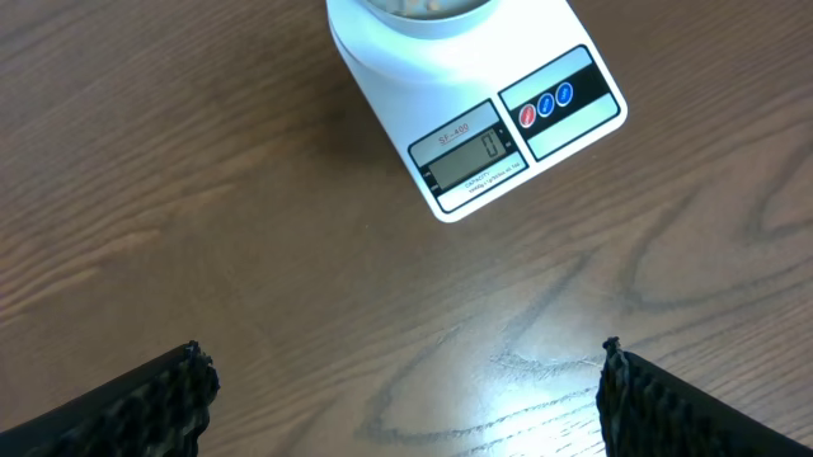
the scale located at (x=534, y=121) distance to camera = 282 millimeters.
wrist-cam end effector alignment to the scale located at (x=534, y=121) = 85 millimeters right / 15 millimeters up.
